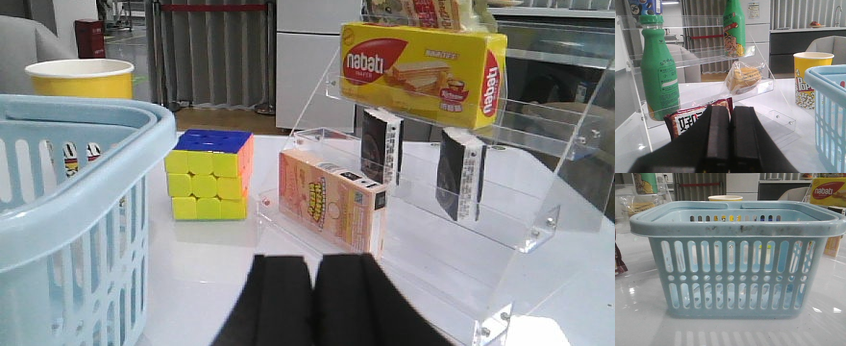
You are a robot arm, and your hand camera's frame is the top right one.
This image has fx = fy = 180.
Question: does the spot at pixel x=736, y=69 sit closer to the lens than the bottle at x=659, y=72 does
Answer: no

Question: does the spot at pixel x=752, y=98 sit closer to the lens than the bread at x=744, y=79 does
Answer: no

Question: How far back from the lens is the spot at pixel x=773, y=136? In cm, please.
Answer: Its depth is about 46.2 cm.

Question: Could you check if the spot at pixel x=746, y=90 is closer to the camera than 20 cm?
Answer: no

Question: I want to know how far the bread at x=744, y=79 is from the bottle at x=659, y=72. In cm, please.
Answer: It comes to 19.6 cm.

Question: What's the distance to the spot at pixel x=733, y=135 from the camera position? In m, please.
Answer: 0.084 m.

